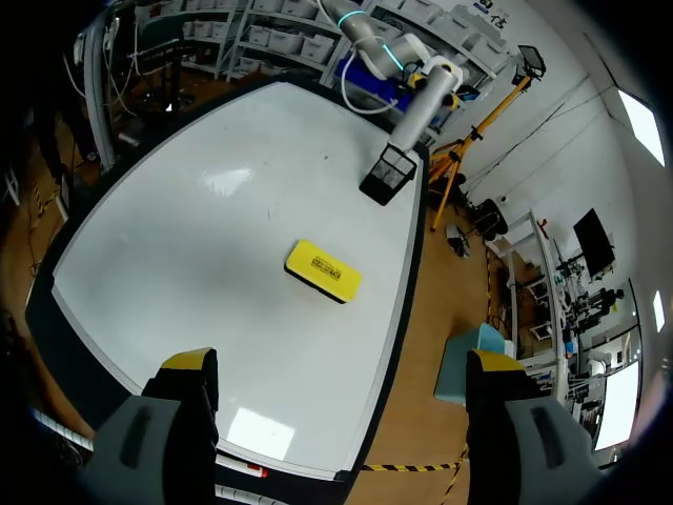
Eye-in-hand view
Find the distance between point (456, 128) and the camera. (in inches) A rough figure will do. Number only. 73
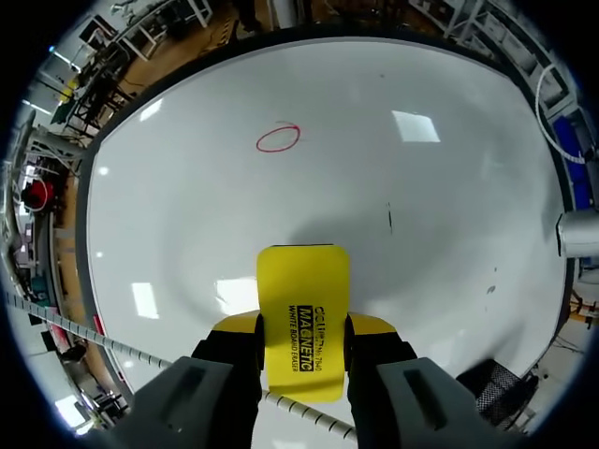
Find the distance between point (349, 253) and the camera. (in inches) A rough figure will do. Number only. 6
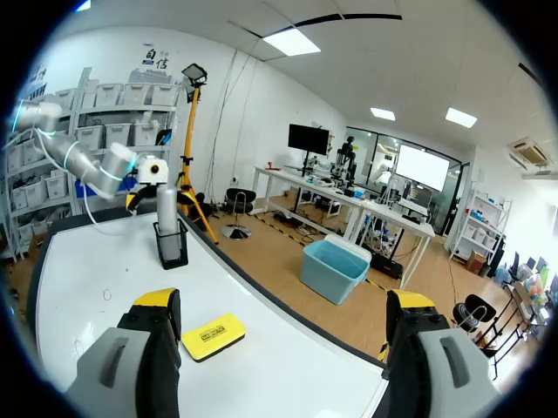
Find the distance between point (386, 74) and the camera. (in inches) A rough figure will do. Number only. 77
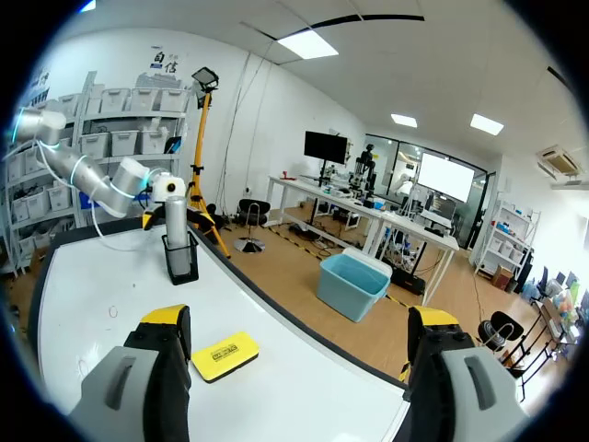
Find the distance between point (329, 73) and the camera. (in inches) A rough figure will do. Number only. 101
